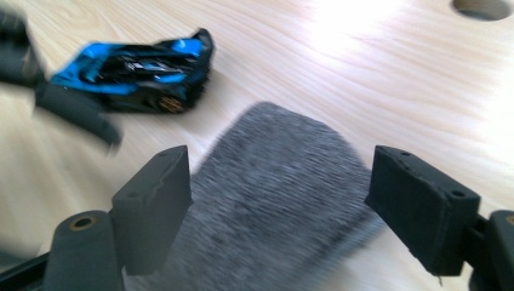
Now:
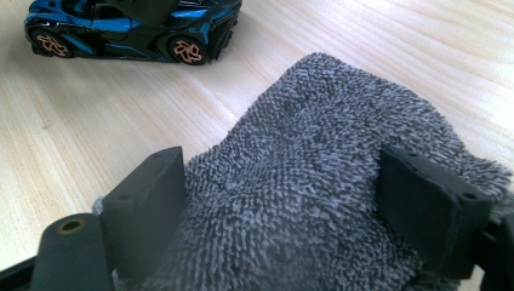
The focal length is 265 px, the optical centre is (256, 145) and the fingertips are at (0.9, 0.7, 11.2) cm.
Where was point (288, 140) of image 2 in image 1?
[240, 167]
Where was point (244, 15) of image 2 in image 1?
[216, 72]
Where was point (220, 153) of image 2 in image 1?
[194, 179]
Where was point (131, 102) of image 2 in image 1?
[130, 144]
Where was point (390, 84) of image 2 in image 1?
[310, 122]
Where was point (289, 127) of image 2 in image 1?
[241, 158]
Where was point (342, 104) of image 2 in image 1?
[277, 139]
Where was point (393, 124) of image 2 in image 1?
[307, 150]
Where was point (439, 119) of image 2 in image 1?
[343, 144]
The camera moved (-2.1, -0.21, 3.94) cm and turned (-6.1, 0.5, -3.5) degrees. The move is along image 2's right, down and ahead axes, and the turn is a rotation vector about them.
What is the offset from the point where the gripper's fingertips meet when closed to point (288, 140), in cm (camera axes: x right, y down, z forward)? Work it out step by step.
In image 1: (240, 167)
Lens distortion: small
Without the rotation = (240, 167) rotated by (6.1, -0.5, 3.5) degrees = (237, 138)
Parallax in x = 237 - 288 = -51 px
Pixels from centre = 237 - 256 = -19 px
Depth = (focal length · move right - pixels from centre · move ahead) / parallax = (265 · (-2.1) - (-19) · 3.94) / (-51) = (-556.5 - (-74.86)) / (-51) = -481.64 / (-51) = 9.4 cm
Right of the camera = (x - centre x) · depth / focal length = (288 - 256) · 9.4 / 265 = 1.1 cm
Down from the camera = (y - centre y) · depth / focal length = (140 - 145) · 9.4 / 265 = -0.2 cm
Offset = (right, down, depth) - fingertips = (1.1, -0.2, 9.4) - (0.9, 0.7, 11.2) = (0.2, -0.9, -1.8) cm
Between the fingers? maybe
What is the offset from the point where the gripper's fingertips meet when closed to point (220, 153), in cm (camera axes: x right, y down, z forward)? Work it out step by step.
In image 1: (194, 179)
Lens distortion: small
Without the rotation = (194, 179) rotated by (6.1, -0.5, 3.5) degrees = (191, 147)
Parallax in x = 191 - 220 = -29 px
Pixels from centre = 191 - 256 = -65 px
Depth = (focal length · move right - pixels from centre · move ahead) / parallax = (265 · (-2.1) - (-65) · 3.94) / (-29) = (-556.5 - (-256.1)) / (-29) = -300.4 / (-29) = 10.4 cm
Right of the camera = (x - centre x) · depth / focal length = (220 - 256) · 10.4 / 265 = -1.4 cm
Down from the camera = (y - centre y) · depth / focal length = (153 - 145) · 10.4 / 265 = 0.3 cm
Offset = (right, down, depth) - fingertips = (-1.4, 0.3, 10.4) - (0.9, 0.7, 11.2) = (-2.3, -0.4, -0.8) cm
Between the fingers? maybe
